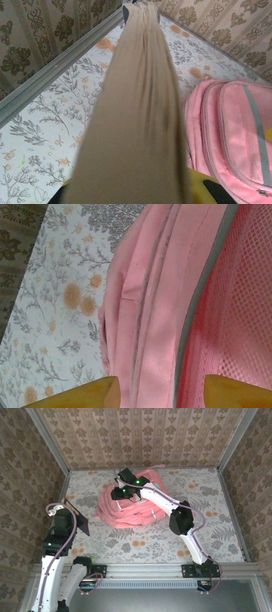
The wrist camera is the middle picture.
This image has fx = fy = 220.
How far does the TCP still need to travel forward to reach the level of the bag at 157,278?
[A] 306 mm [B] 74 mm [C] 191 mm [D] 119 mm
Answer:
B
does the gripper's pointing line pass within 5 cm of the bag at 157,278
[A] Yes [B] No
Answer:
A
